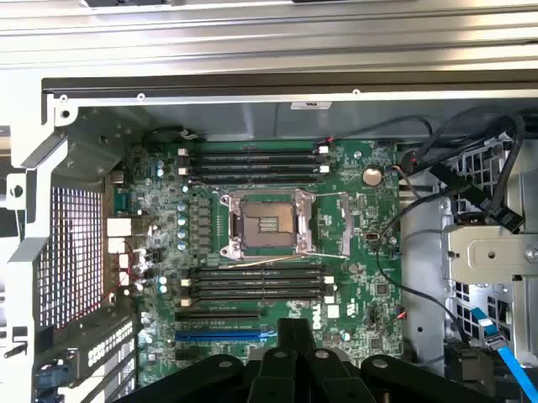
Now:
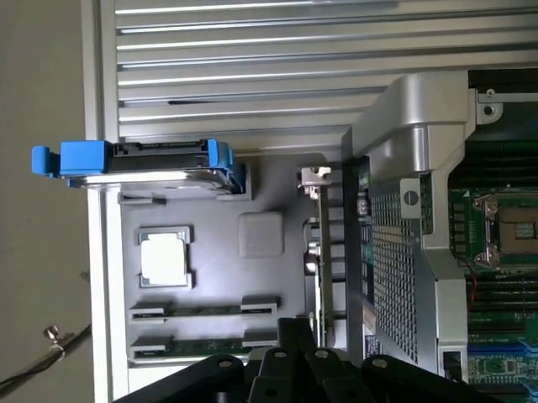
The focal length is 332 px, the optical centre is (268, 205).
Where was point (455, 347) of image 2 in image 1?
[24, 322]
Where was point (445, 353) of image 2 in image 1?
[14, 328]
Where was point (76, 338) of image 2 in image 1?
out of view
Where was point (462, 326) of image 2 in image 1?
[28, 303]
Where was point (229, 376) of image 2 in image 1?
on the gripper
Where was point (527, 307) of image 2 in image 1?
[269, 296]
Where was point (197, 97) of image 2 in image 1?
out of view
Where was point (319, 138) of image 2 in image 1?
hidden
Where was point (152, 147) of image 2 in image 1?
out of view
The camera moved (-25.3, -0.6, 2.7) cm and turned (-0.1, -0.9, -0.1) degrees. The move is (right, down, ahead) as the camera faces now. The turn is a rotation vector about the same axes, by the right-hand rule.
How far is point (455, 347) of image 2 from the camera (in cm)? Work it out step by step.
Match in image 1: (24, 322)
Lens distortion: small
Without the rotation = (24, 322) rotated by (0.1, 0.9, 0.1) degrees = (32, 320)
Disparity in x = 32 − 455 = -423 px
Pixels from centre = 32 − 268 = -236 px
Depth = (focal length × move right − pixels from centre × move ahead) ÷ disparity = (332 × (-25.3) − (-236) × 2.7) ÷ (-423) = (-8399.6 − (-637.2)) ÷ (-423) = -7762.4 ÷ (-423) = 18.4 cm
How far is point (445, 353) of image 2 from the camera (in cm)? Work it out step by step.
Match in image 1: (14, 328)
Lens distortion: small
Without the rotation = (14, 328) rotated by (0.1, 0.9, 0.1) degrees = (22, 325)
Disparity in x = 22 − 445 = -423 px
Pixels from centre = 22 − 268 = -246 px
Depth = (focal length × move right − pixels from centre × move ahead) ÷ disparity = (332 × (-25.3) − (-246) × 2.7) ÷ (-423) = (-8399.6 − (-664.2)) ÷ (-423) = -7735.4 ÷ (-423) = 18.3 cm
